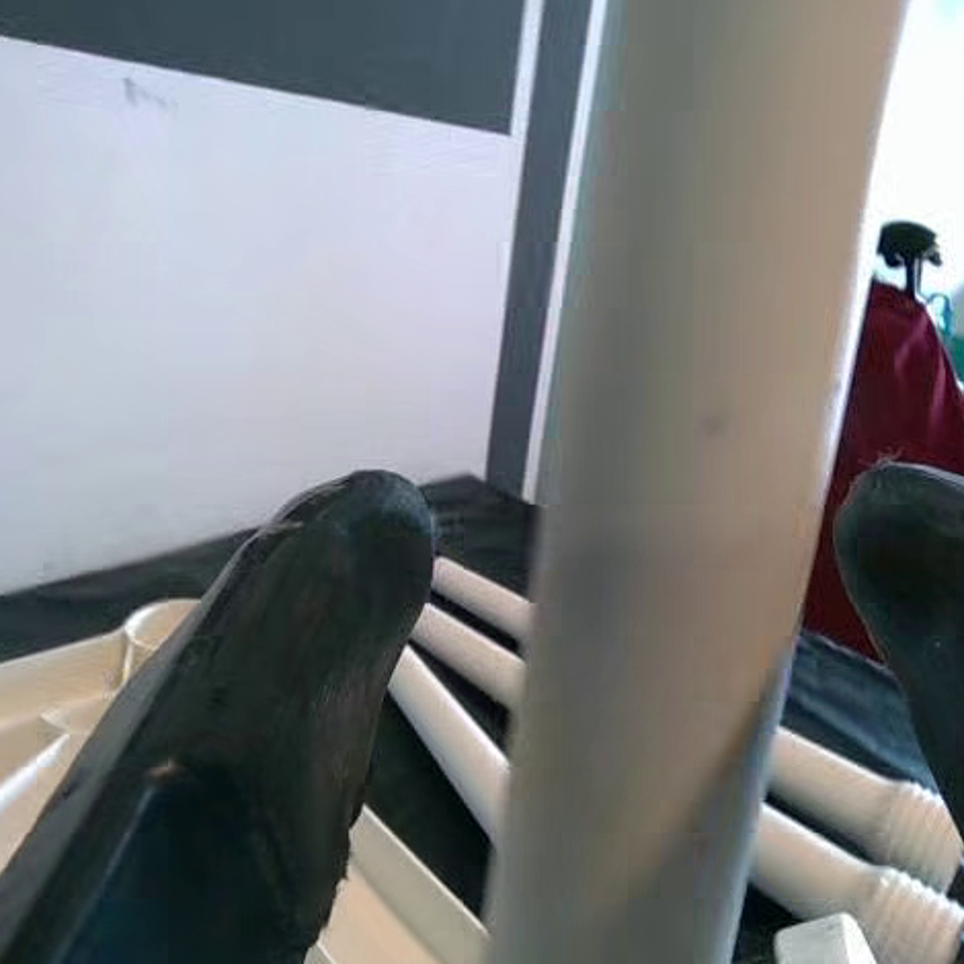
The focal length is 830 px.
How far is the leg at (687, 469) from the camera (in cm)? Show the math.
True span ≈ 3.1 cm
Endpoints: (554, 450), (826, 490)
Apparent span = √((826 - 554)² + (490 - 450)²) = 275 px
Depth = focal length · true span / apparent span = 830 · 3.1 / 275 = 9.4 cm
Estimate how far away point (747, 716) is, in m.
0.092
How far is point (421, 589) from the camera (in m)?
0.097
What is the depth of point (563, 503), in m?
0.095
